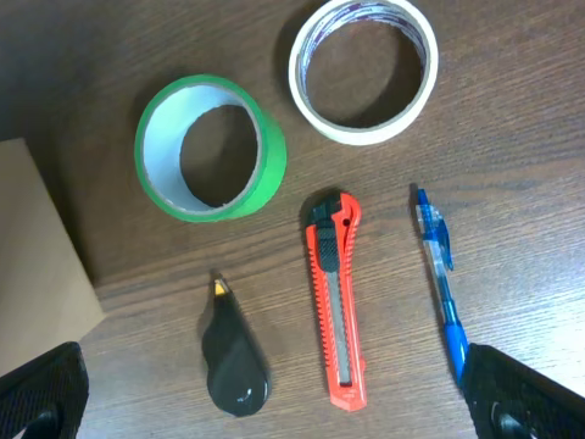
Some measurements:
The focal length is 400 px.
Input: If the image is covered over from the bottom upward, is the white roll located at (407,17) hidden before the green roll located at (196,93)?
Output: No
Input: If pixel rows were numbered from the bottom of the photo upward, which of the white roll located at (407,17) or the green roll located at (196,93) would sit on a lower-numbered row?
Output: The green roll
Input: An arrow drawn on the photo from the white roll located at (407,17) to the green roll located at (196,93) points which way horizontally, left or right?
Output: Left
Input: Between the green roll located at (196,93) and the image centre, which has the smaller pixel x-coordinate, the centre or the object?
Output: The object
